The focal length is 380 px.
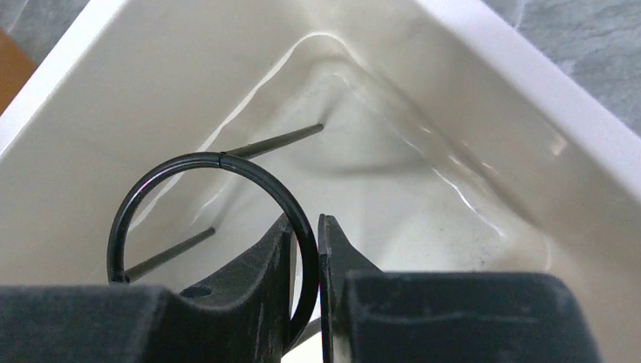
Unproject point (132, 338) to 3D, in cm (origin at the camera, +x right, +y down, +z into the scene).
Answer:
(-1.6, 1.3, 3.2)

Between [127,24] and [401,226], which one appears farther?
[401,226]

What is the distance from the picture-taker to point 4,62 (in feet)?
0.885

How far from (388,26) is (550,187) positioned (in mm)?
82

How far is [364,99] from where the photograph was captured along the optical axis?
24.4 cm

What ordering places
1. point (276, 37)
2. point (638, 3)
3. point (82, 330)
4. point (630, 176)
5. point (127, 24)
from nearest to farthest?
point (82, 330) → point (630, 176) → point (127, 24) → point (276, 37) → point (638, 3)

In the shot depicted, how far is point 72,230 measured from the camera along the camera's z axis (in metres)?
0.195

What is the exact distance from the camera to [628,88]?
0.714 ft

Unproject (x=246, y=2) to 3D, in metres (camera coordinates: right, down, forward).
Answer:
(-0.031, -0.075, 0.156)

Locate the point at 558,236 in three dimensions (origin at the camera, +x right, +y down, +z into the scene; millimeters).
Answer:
(110, 25, 173)

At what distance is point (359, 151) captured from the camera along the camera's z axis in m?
0.247

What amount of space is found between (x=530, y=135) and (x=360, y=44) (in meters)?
0.101

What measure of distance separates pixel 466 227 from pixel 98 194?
206mm

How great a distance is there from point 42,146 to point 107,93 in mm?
30

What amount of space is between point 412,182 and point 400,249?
0.044 m

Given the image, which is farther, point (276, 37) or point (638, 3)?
point (638, 3)

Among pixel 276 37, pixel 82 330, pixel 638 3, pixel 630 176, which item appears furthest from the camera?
pixel 638 3

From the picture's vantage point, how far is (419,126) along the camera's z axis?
0.229 metres

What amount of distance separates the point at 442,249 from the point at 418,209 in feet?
0.094

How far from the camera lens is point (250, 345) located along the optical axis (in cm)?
6.3

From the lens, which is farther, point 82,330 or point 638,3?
point 638,3

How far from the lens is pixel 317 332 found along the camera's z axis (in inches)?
10.06

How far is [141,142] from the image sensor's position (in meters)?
0.181
